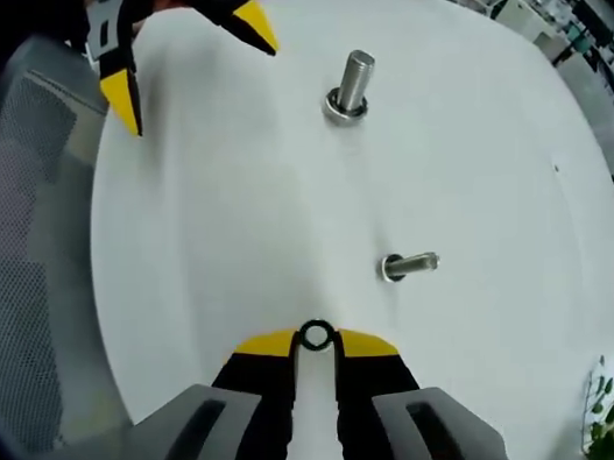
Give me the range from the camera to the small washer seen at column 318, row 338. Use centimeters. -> 12.6cm
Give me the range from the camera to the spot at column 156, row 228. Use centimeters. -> 16.3cm
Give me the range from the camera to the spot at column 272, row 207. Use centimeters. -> 17.3cm
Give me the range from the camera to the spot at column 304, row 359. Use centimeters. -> 15.1cm
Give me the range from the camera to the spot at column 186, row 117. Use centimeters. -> 18.6cm
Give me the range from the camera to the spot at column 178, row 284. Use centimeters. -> 15.6cm
